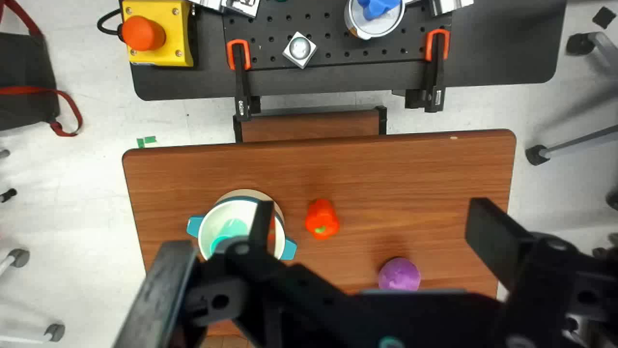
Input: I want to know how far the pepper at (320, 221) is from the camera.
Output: 0.508 meters
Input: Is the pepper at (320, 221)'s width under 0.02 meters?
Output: no
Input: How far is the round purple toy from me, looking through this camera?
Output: 0.553 meters
